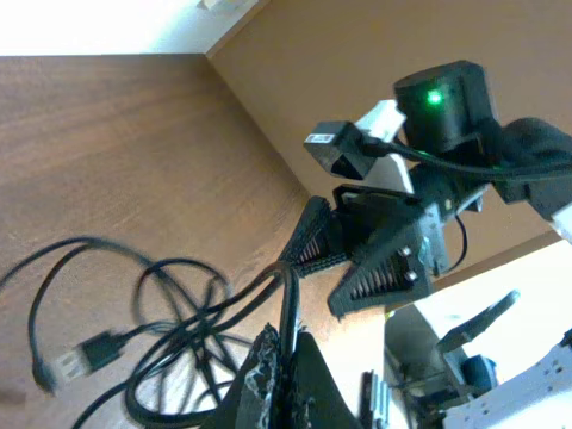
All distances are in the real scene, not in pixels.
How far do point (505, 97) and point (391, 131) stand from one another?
68.6cm

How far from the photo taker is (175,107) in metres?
0.718

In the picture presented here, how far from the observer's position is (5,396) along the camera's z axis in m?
0.297

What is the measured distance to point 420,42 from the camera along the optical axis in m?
0.834

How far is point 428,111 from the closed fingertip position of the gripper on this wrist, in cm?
27.3

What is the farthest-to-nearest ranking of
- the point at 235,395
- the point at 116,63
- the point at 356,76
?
the point at 356,76 → the point at 116,63 → the point at 235,395

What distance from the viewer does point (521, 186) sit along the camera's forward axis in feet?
1.038

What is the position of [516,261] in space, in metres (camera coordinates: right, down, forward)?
(0.576, 0.118, 0.950)

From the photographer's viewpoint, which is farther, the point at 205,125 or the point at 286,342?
the point at 205,125

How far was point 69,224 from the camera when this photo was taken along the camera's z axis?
419mm

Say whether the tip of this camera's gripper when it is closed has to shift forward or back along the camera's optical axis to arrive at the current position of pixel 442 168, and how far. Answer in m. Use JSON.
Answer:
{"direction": "forward", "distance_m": 0.227}

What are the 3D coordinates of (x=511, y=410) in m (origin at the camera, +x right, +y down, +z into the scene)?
(0.269, 0.234, 0.452)

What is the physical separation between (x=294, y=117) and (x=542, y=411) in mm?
760

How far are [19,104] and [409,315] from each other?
266.1 cm

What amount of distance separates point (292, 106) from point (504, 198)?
70.4 cm

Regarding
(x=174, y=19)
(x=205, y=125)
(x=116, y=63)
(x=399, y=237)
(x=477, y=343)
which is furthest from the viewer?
(x=477, y=343)

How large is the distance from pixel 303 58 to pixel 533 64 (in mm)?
495

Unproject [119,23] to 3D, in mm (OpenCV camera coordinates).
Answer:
(-250, -287, 582)

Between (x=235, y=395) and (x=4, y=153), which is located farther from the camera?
(x=4, y=153)

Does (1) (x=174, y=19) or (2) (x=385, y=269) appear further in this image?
(1) (x=174, y=19)

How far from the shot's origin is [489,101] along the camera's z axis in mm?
314

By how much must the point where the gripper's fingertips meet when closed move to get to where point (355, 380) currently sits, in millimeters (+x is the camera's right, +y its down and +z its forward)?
(128, 274, 617)

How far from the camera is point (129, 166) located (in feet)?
1.771

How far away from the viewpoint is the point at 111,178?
1.650 ft

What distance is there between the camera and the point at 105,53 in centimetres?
63.0

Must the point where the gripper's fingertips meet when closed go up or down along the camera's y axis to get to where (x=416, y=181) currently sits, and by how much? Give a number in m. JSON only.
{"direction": "up", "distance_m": 0.061}

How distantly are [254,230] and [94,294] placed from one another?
0.347m
